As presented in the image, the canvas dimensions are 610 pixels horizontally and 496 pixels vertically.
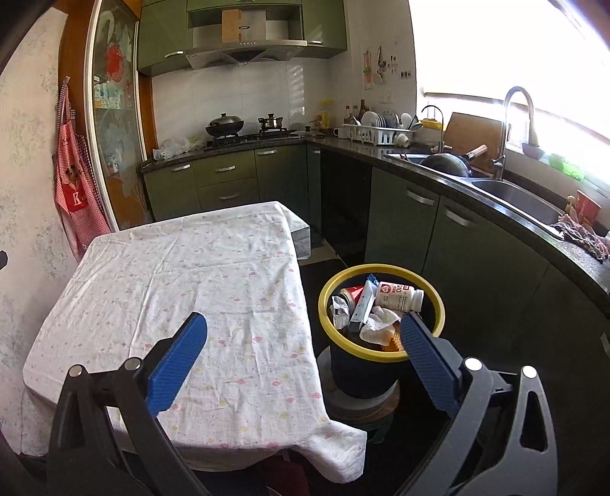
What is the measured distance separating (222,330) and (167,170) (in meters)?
1.592

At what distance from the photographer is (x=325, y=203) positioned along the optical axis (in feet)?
5.236

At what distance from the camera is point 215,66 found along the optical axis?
1530 millimetres

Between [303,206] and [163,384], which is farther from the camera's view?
[303,206]

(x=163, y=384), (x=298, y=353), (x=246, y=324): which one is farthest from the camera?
(x=246, y=324)

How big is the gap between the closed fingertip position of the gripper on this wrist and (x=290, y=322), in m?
0.194

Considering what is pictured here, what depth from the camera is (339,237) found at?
1490 mm

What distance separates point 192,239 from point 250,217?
0.158 metres

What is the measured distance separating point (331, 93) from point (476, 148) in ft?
5.358

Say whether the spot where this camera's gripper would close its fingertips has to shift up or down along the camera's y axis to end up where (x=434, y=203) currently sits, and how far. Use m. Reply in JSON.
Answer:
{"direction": "up", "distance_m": 0.185}

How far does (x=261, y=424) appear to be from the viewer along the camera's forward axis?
192 millimetres

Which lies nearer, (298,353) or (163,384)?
(163,384)

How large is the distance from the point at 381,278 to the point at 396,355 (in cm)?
20.9

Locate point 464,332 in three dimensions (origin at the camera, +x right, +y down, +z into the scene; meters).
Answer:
(0.530, 0.270, 0.596)

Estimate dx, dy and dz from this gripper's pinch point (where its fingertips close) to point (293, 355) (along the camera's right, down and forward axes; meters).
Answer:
(-0.012, 0.092, 0.139)

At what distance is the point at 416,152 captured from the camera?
3.639 ft

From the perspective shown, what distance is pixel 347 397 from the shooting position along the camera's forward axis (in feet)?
1.534

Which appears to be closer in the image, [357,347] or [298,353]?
[298,353]

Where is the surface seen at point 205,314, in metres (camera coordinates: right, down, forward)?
(-0.147, 0.098, 0.328)

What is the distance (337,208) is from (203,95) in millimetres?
1603

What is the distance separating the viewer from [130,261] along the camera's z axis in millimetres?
462

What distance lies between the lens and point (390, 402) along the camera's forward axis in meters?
0.502

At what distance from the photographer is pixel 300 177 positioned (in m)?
1.783

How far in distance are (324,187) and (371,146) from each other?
438 mm

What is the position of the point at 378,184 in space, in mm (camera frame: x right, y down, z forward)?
(325, -280, 948)

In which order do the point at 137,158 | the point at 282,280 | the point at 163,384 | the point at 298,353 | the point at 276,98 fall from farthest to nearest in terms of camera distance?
the point at 276,98
the point at 137,158
the point at 282,280
the point at 298,353
the point at 163,384

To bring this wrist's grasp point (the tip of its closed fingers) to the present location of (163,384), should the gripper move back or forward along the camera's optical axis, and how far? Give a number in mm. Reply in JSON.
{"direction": "back", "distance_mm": 66}
